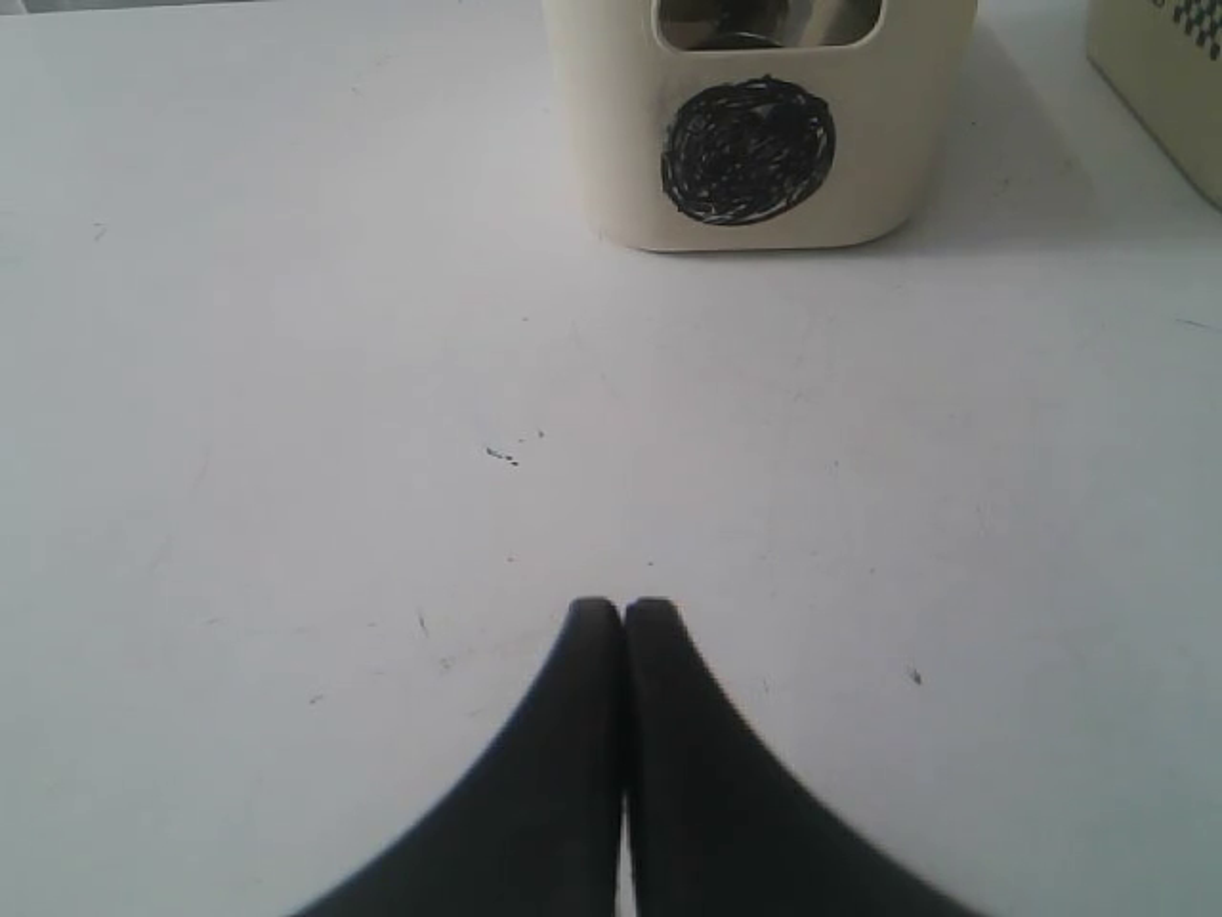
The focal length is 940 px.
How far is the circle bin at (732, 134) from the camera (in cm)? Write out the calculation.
Real size ≈ 14.3 cm
Edges: (568, 125), (942, 125)
Size in pixels = 942 - 568 = 374 px
Depth = focal length · real size / size in pixels = 940 · 14.3 / 374 = 35.9 cm
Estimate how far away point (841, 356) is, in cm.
35.3
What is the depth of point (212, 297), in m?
0.396
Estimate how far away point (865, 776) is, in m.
0.231
